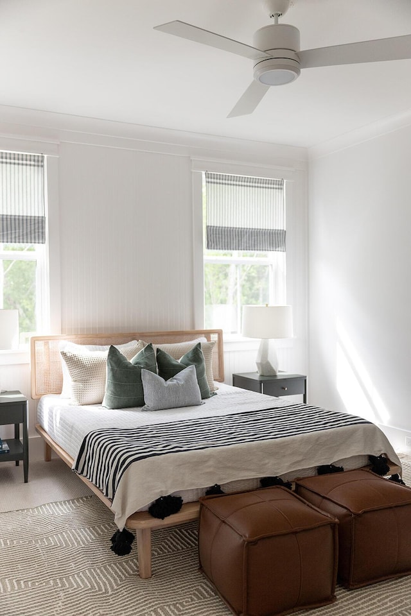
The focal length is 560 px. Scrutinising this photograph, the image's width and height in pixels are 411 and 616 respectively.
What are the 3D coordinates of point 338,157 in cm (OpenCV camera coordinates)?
(126, -143, 531)

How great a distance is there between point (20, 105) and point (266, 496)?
135 inches

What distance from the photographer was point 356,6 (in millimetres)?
2820

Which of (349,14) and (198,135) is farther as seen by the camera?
(198,135)

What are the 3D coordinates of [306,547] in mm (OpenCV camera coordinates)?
(409, 974, 2281)

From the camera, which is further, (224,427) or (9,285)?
(9,285)

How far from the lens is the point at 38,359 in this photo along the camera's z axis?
4387mm

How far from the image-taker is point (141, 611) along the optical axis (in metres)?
2.30

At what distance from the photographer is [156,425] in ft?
10.8

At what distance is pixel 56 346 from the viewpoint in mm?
4453

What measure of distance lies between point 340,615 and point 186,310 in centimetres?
317

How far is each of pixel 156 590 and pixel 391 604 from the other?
1002 mm

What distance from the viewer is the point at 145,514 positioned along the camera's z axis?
8.35 ft

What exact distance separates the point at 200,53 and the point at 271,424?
2258 mm

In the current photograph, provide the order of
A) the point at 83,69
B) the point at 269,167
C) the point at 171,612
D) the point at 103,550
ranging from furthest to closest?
1. the point at 269,167
2. the point at 83,69
3. the point at 103,550
4. the point at 171,612

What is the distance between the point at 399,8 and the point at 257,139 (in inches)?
99.0

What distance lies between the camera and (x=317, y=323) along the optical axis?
5625mm

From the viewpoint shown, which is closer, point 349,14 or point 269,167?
point 349,14

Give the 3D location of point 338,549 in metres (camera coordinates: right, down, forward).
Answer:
(0.57, 1.04, 2.40)

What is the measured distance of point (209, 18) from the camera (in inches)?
116

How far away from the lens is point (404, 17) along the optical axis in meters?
2.93

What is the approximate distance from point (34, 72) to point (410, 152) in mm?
2908

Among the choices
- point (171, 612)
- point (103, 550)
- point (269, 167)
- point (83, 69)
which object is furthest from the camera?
point (269, 167)
